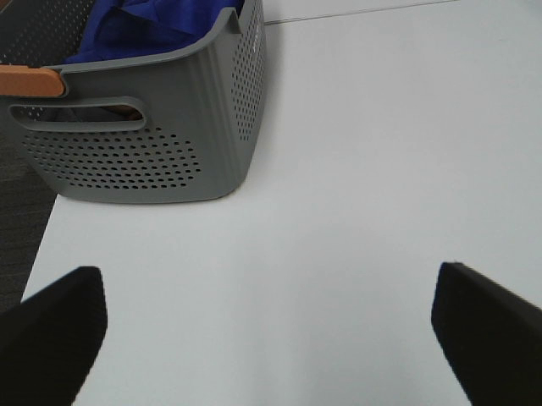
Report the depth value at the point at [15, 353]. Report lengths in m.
It's roughly 0.080 m from the lens.

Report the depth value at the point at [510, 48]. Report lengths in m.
It's roughly 0.589 m from the lens.

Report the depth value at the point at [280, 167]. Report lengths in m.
It's roughly 0.490 m from the lens.

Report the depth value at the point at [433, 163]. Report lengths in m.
It's roughly 0.469 m from the lens.

